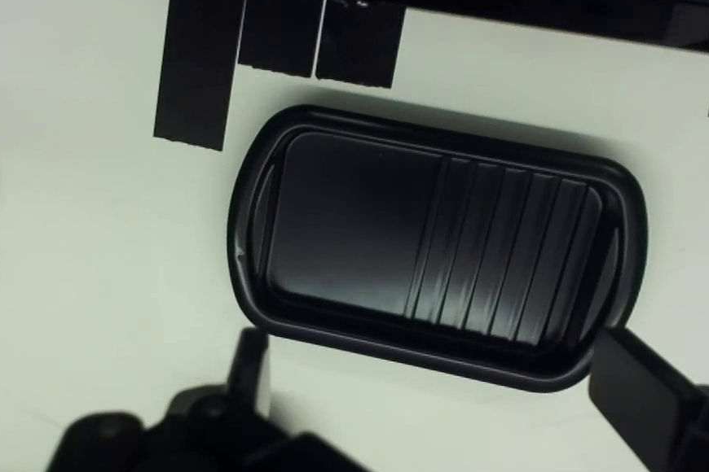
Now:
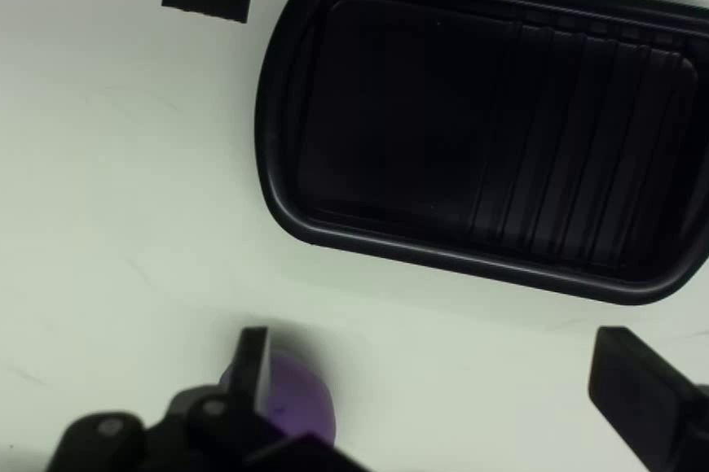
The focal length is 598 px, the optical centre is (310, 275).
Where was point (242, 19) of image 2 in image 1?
[218, 148]
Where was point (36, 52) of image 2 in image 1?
[54, 172]
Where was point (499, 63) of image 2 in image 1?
[432, 189]
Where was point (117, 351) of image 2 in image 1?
[125, 407]
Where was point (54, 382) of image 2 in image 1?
hidden
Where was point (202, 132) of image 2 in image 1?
[189, 237]
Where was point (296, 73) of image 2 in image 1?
[260, 200]
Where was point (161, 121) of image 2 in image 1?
[156, 228]
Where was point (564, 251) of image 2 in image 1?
[489, 343]
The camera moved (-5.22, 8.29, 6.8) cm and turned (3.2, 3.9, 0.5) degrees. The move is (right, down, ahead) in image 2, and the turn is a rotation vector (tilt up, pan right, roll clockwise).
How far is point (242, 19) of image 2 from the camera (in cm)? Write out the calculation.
In image 1: (218, 148)
Lens distortion: small
With the camera's turn undone = (218, 148) rotated by (-3.2, -3.9, -0.5) degrees = (176, 182)
Disparity in y = 182 − 19 = 163 px
Pixels from centre = 182 − 275 = -93 px
Depth = (focal length × move down − pixels from centre × move ahead) / disparity = (598 × 8.29 − (-93) × 6.8) / 163 = (4957.42 − (-632.4)) / 163 = 5589.82 / 163 = 34.3 cm
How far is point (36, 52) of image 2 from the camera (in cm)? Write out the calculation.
In image 1: (54, 172)
Lens distortion: small
With the camera's turn undone = (54, 172) rotated by (-3.2, -3.9, -0.5) degrees = (6, 206)
Disparity in y = 206 − 52 = 154 px
Pixels from centre = 206 − 275 = -69 px
Depth = (focal length × move down − pixels from centre × move ahead) / disparity = (598 × 8.29 − (-69) × 6.8) / 154 = (4957.42 − (-469.2)) / 154 = 5426.62 / 154 = 35.2 cm
